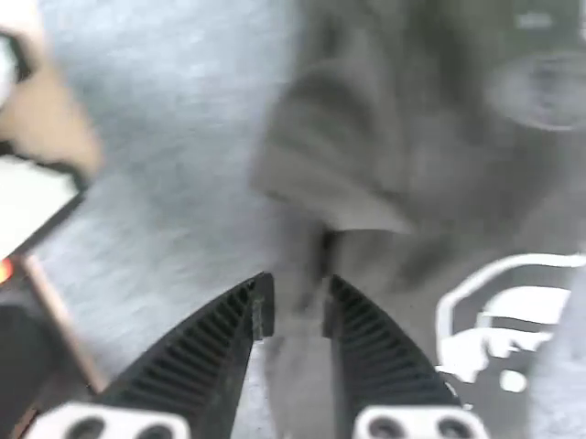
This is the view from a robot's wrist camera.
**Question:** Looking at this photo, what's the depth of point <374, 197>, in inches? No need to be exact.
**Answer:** Roughly 7 inches.

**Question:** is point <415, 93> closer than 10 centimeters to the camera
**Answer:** nope

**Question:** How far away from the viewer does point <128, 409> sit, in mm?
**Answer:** Roughly 76 millimeters.

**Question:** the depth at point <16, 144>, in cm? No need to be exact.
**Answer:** Close to 18 centimeters.

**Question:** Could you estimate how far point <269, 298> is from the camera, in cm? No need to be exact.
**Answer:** I'd say 13 centimeters.

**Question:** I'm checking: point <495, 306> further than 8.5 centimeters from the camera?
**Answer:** yep

